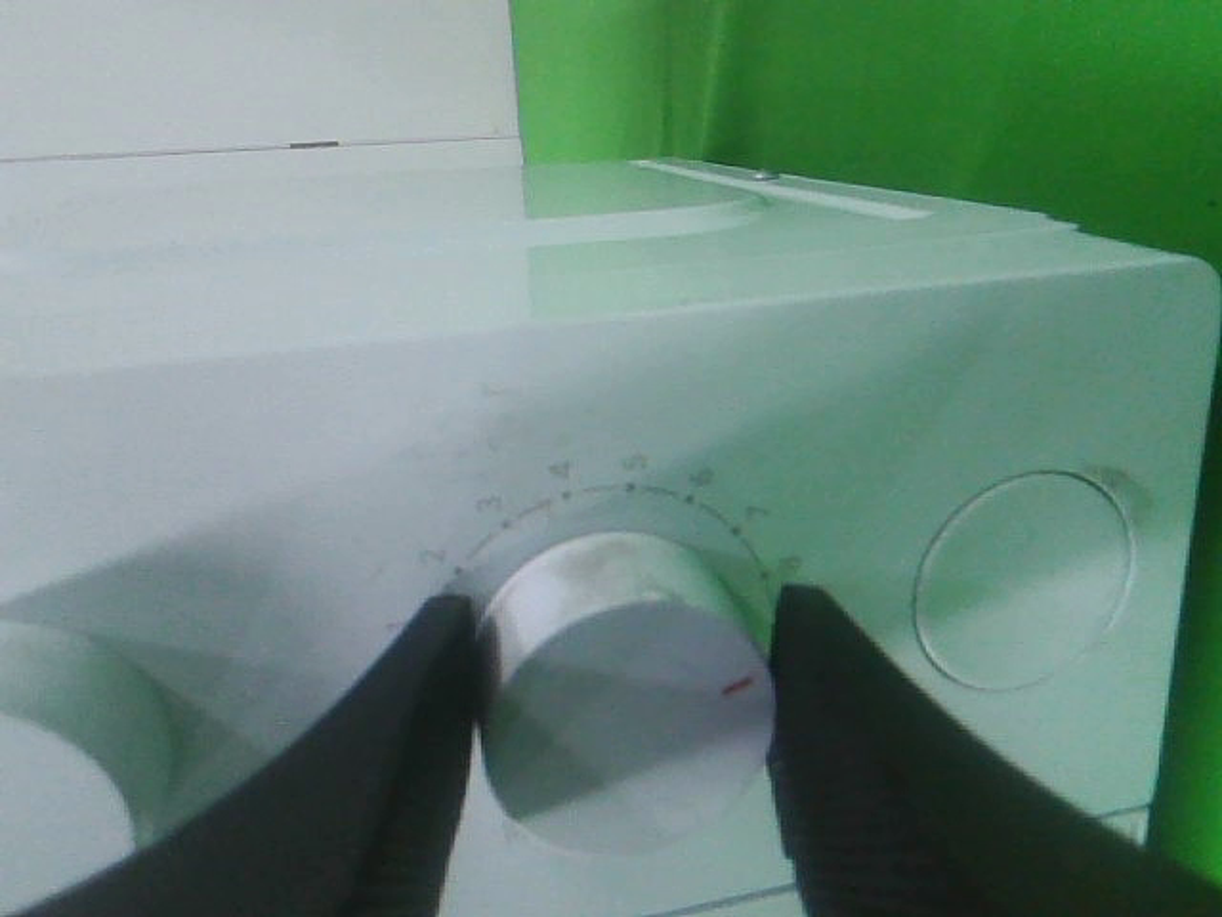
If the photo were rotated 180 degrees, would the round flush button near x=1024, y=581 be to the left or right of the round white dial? Left.
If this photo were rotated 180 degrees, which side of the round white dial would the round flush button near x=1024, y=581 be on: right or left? Left.
